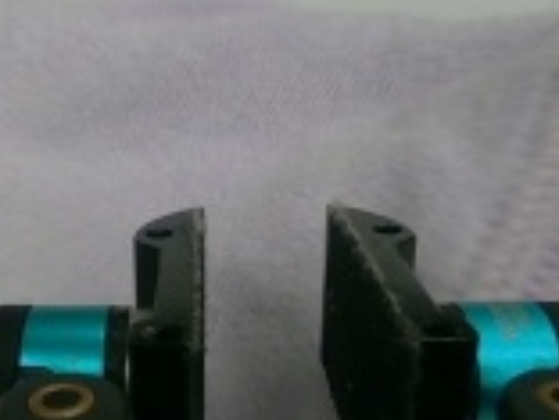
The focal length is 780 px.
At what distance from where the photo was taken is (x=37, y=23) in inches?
8.21

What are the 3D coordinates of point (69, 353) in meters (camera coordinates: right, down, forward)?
(-0.021, 0.014, 0.076)

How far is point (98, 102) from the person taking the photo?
0.637 feet

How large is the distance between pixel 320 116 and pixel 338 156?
0.056ft

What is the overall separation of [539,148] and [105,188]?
0.10 metres

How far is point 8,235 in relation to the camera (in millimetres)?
173

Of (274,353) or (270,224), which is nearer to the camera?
(274,353)

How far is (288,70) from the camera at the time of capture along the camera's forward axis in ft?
0.62

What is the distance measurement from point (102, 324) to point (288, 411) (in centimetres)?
5.8

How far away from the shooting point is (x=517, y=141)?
13.5 centimetres

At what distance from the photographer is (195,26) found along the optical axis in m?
0.21

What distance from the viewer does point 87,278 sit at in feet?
0.55

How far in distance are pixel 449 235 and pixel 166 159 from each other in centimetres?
7.7

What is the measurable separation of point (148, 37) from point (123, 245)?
0.06m

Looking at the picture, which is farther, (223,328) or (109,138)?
(109,138)

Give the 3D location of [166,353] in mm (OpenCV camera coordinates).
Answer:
(-11, 14, 73)

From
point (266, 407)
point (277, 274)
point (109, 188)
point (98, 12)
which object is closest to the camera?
point (266, 407)

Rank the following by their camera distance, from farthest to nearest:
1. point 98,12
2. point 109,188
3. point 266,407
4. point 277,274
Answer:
point 98,12 > point 109,188 > point 277,274 > point 266,407

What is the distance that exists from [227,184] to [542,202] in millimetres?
71

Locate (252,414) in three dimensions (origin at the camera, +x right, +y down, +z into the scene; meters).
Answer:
(-0.005, 0.035, 0.131)

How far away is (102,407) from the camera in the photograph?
6.4 centimetres

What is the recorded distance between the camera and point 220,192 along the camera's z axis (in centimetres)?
17.3

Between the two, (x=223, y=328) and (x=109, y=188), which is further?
(x=109, y=188)
